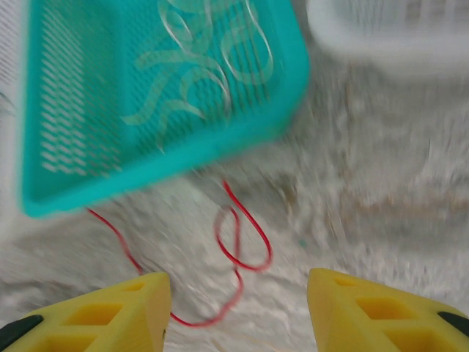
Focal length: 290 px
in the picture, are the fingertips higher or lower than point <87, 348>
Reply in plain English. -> In the picture, the fingertips appear higher than point <87, 348>.
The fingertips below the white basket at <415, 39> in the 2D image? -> Yes.
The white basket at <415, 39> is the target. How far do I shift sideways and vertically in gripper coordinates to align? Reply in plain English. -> The alignment correction needed for the white basket at <415, 39> in gripper coordinates is 10.4 cm to the right and 7.3 cm up.
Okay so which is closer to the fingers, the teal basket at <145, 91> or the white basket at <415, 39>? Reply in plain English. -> Of the white basket at <415, 39> and the teal basket at <145, 91>, the fingertips are closer to the white basket.
